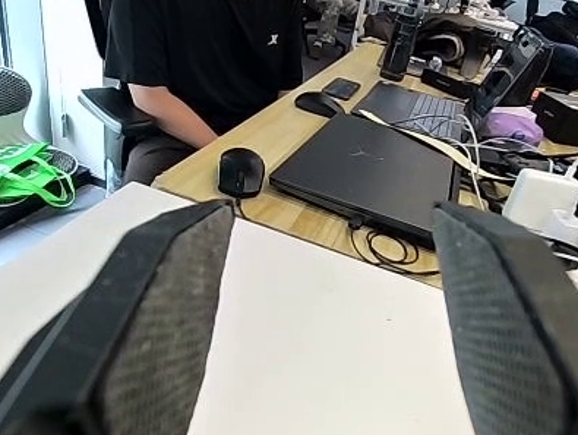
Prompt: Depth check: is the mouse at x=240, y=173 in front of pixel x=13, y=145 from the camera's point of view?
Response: yep

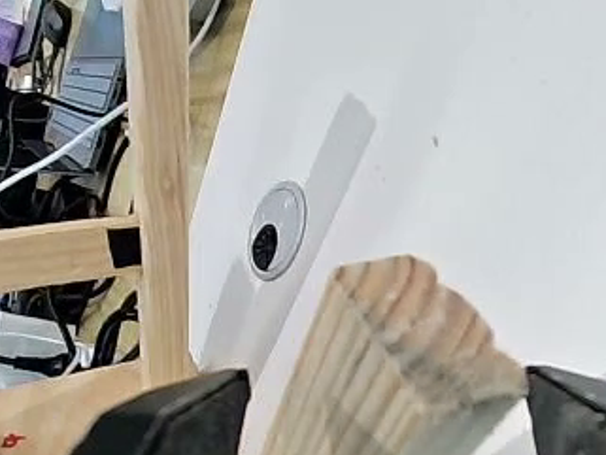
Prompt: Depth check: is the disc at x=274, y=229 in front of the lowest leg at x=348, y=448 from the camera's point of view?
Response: nope

